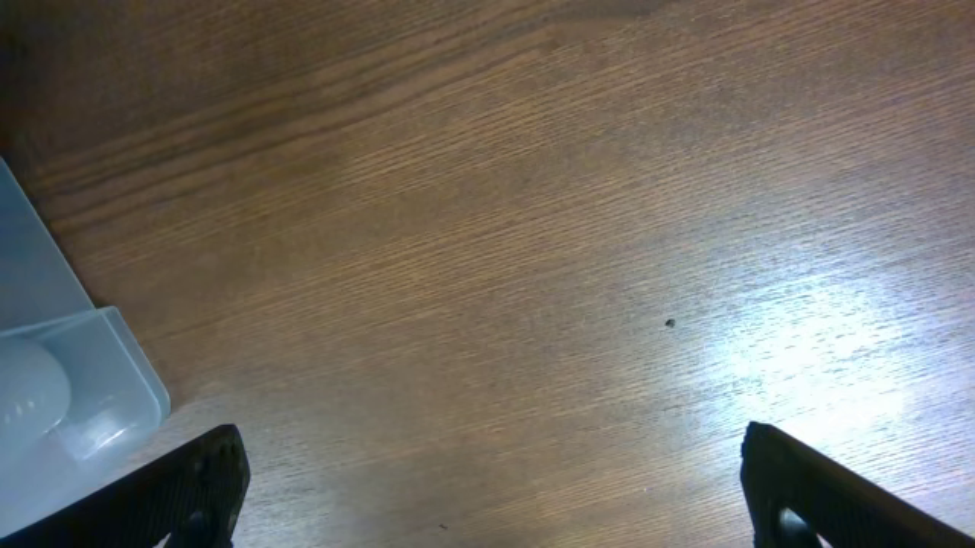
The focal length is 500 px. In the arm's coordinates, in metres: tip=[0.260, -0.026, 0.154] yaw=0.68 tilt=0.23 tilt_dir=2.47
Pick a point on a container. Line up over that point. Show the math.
Container: at (92, 379)
Where the gripper would land: (501, 274)
Gap right in the picture ≈ -0.231 m
Gap up in the picture ≈ -0.065 m
Picture right, in the arm's axes = (cos(yaw), sin(yaw)) = (cos(0.68), sin(0.68)) = (0.778, 0.629)
Picture up, in the arm's axes = (-sin(yaw), cos(yaw)) = (-0.629, 0.778)
Move = gap right · picture right + gap up · picture up = -0.231 · (0.778, 0.629) + (-0.065) · (-0.629, 0.778) = (-0.139, -0.196) m
New position = tip + move = (0.260, -0.026) + (-0.139, -0.196) = (0.121, -0.222) m
Length of the move = √((-0.139)² + (-0.196)²) = 0.240 m
Lined up before the move (within 0.02 m)? 0.240 ≥ 0.02, so no
